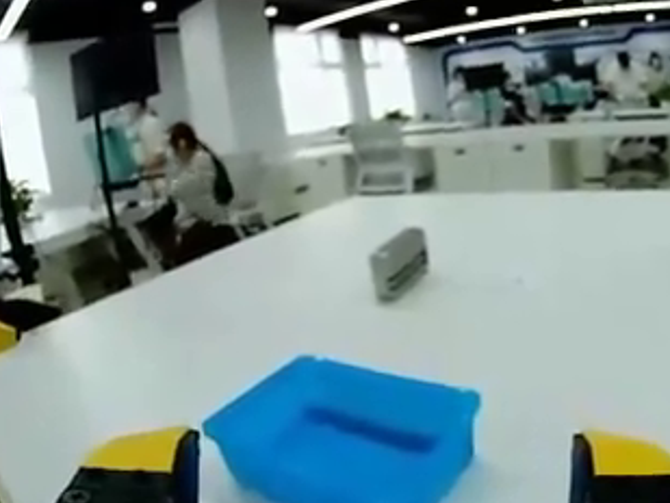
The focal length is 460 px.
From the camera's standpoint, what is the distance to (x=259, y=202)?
2.830 meters

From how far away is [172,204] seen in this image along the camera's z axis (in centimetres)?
246.7

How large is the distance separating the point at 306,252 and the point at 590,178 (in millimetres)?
3722

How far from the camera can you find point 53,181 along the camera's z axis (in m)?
3.798

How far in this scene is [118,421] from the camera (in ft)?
1.331

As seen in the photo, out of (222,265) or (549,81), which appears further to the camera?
(549,81)

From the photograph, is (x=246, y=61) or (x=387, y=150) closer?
(x=387, y=150)

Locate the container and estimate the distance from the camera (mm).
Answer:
(343,447), 334 mm

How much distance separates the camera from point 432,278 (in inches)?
25.43

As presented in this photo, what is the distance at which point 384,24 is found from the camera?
16.652 feet

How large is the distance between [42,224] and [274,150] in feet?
8.462

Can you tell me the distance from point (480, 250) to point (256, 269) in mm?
395

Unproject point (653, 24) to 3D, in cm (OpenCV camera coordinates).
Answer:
(357.5, -254.2, 379.5)

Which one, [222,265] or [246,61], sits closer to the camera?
[222,265]

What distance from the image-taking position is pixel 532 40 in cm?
474.8

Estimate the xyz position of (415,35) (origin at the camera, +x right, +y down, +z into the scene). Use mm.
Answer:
(949, -2641, 5114)

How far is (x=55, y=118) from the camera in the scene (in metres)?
3.756

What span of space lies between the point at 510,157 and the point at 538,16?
322.9 cm
